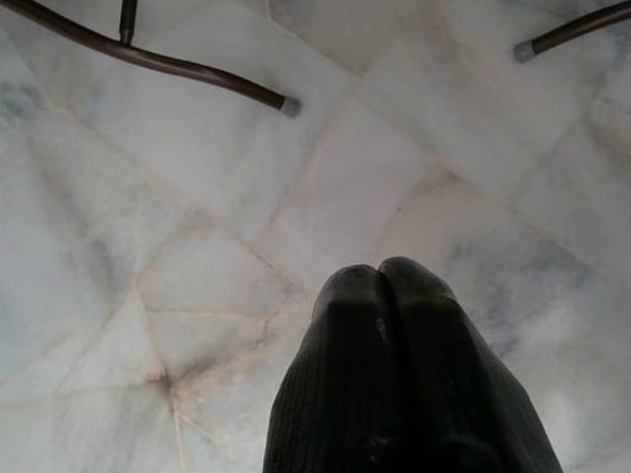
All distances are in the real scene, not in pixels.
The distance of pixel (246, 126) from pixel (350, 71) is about 171 mm.
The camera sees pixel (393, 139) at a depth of 714 mm.
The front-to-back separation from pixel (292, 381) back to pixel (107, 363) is 661 mm.
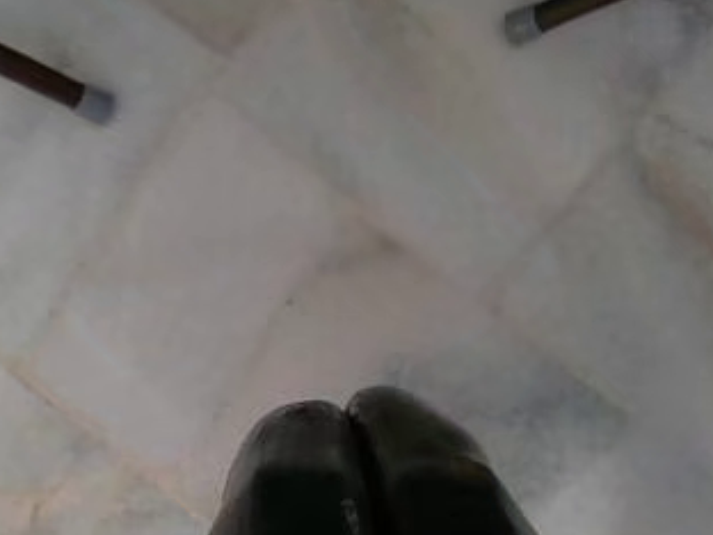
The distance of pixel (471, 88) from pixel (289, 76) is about 142 mm.
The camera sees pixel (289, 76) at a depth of 751 mm.
